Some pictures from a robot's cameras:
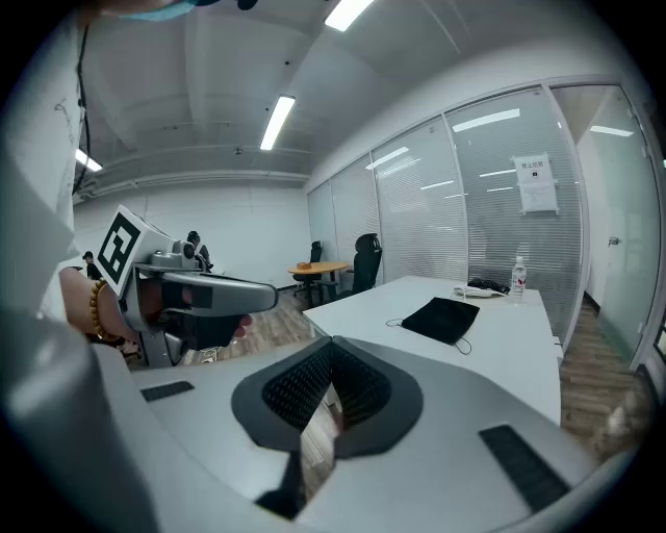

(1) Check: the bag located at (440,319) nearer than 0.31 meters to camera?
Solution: no
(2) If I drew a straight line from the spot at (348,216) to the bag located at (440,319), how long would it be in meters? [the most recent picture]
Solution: 2.36
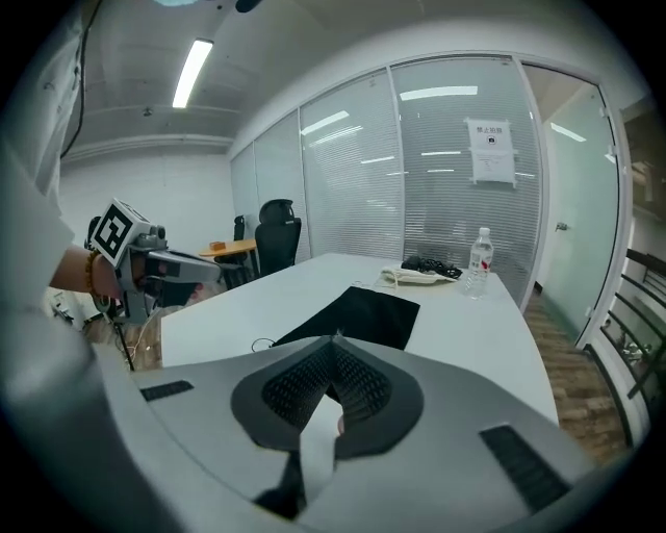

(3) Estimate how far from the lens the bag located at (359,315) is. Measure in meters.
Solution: 0.40
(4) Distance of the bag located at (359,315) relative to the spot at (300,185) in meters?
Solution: 1.78
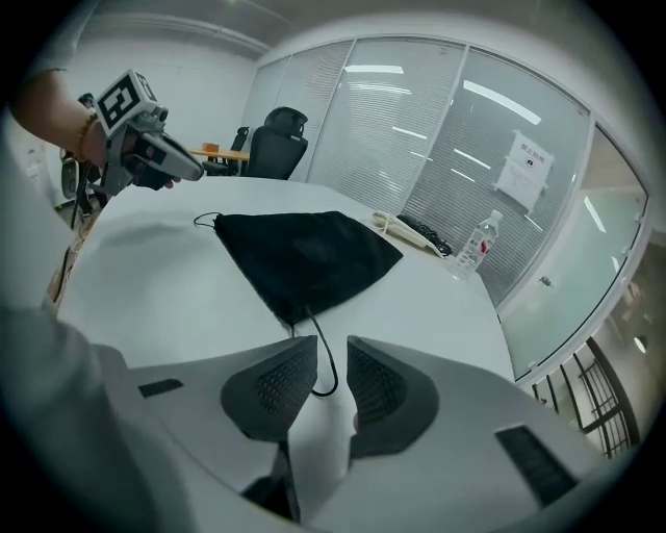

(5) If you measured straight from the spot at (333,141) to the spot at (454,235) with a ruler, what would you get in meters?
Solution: 1.39
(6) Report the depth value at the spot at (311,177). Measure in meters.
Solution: 1.62
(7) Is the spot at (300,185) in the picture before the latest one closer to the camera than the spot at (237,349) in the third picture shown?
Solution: no
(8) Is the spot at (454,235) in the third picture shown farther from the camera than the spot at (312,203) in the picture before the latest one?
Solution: no
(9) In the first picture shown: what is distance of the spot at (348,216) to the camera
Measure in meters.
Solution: 2.65
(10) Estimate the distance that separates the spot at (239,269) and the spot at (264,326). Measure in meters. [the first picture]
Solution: 1.67
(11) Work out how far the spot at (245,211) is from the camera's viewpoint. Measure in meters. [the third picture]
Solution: 0.31
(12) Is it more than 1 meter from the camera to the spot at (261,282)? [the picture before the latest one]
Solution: no
